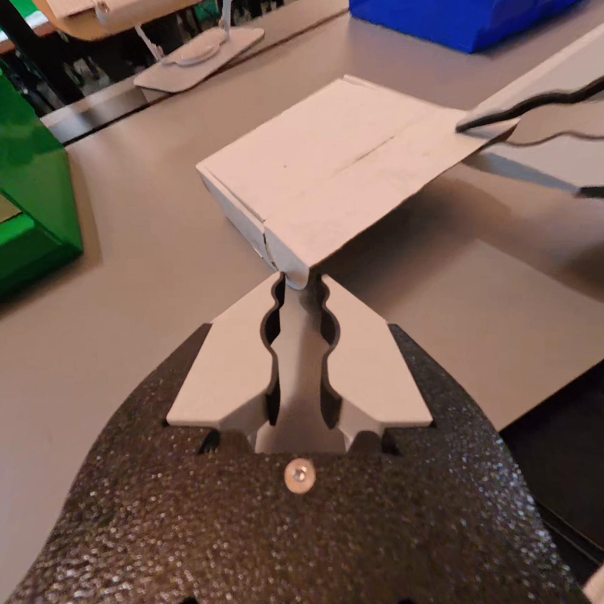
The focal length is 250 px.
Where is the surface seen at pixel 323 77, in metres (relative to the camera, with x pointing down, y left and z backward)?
(-0.308, -0.030, -0.348)

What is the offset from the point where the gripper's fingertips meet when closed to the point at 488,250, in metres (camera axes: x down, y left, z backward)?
(-0.021, -0.131, -0.025)

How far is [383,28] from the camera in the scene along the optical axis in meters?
0.385

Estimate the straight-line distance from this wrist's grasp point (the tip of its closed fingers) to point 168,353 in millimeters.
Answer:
117

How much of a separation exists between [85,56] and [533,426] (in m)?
2.042

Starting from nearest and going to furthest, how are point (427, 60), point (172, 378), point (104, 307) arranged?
point (172, 378) < point (104, 307) < point (427, 60)

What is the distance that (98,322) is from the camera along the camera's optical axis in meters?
0.214

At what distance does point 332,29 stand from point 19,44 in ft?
2.169

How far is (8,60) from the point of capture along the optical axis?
1073 mm

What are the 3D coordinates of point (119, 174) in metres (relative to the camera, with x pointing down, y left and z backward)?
(-0.164, 0.235, -0.326)

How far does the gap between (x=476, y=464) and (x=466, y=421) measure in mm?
10

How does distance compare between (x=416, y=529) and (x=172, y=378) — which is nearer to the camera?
(x=416, y=529)

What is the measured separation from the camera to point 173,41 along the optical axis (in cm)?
142.6

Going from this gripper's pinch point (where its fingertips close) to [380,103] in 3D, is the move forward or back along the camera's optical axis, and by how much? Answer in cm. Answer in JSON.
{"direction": "forward", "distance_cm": 3.0}

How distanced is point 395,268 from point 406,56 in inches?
13.27

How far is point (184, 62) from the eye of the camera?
0.454m

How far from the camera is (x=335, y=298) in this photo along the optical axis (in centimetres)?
11.1

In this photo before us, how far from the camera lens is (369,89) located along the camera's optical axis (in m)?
0.197

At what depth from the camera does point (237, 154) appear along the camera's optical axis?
189 millimetres

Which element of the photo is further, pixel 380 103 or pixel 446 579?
pixel 380 103

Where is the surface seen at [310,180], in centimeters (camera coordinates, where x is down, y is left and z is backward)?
(-7.5, -0.5, -15.7)

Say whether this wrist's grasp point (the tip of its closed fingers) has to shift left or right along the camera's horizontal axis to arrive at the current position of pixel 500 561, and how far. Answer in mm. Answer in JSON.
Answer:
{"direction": "right", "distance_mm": 31}

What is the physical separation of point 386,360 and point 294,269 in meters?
0.081

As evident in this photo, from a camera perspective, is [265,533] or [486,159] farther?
[486,159]

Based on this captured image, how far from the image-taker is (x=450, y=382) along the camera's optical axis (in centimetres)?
7.4

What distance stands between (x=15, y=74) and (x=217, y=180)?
1799mm

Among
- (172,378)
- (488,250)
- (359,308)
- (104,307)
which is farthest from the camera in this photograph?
(104,307)
